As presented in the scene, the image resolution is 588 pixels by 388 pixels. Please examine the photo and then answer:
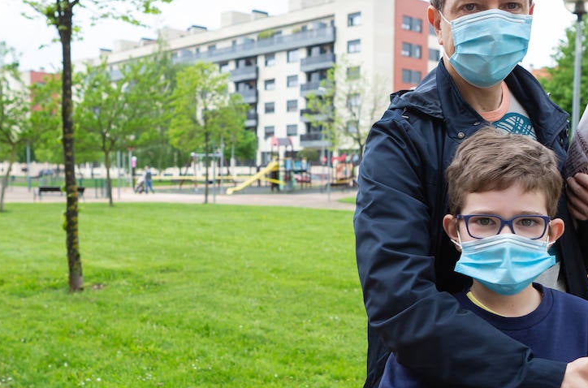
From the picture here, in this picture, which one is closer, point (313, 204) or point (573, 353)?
point (573, 353)

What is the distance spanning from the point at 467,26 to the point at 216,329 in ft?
18.9

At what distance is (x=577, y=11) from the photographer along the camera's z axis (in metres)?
12.8

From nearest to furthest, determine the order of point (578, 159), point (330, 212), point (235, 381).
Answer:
point (578, 159) < point (235, 381) < point (330, 212)

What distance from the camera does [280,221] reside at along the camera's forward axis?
2115cm

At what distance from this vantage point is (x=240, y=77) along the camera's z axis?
3109 inches

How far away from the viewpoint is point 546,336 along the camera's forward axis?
1.49 m

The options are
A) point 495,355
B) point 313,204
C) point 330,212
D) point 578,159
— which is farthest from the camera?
point 313,204

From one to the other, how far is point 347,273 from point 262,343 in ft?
14.2

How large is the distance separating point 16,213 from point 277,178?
28630mm

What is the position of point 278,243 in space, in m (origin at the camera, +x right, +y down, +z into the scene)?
(-0.31, 1.02, 14.80)

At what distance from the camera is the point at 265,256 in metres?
12.7

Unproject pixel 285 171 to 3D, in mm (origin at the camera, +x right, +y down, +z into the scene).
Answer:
(-605, -1622, 54839)

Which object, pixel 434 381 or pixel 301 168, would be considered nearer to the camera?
pixel 434 381

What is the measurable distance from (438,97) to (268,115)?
75.9 meters

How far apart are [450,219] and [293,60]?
73210 mm

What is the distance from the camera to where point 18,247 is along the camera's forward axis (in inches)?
567

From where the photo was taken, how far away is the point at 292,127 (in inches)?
2922

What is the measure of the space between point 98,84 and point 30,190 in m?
18.6

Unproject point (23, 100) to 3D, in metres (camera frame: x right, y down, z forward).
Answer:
(-9.69, -3.32, 26.93)

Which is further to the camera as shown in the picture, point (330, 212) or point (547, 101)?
point (330, 212)

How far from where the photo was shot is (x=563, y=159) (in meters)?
1.79

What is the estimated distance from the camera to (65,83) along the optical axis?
9311mm
